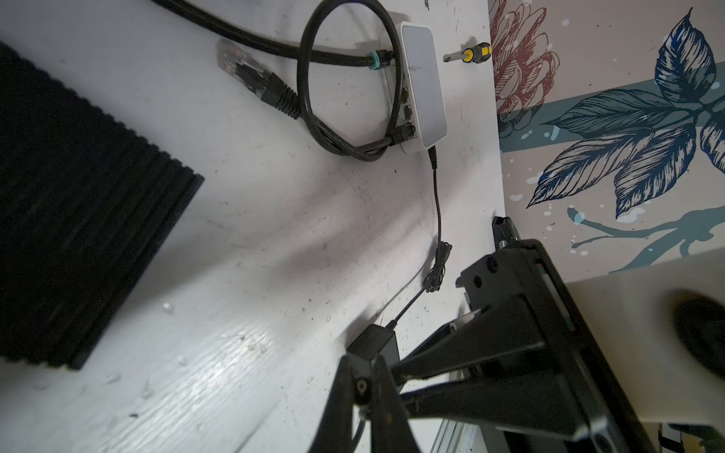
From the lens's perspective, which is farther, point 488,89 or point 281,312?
point 488,89

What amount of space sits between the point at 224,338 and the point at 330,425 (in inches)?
3.56

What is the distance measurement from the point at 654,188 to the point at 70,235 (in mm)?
776

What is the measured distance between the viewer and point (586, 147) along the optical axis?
529 millimetres

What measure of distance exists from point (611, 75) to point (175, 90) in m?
0.682

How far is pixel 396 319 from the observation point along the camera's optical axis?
0.781ft

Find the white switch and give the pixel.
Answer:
(422, 82)

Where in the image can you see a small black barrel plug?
(361,388)

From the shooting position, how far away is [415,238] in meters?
0.278

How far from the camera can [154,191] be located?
86 millimetres

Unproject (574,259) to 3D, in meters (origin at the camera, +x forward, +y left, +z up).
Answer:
(0.622, -0.525, -0.087)

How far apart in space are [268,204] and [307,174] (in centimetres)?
3.4

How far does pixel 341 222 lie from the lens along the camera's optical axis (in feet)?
0.629

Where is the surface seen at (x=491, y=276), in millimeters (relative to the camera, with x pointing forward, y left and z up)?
(136, -70, -28)

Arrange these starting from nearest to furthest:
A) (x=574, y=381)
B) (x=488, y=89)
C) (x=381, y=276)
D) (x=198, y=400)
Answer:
(x=574, y=381)
(x=198, y=400)
(x=381, y=276)
(x=488, y=89)

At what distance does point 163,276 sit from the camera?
0.110 metres

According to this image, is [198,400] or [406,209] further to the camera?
[406,209]

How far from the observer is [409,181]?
268 mm

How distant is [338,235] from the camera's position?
0.623 feet
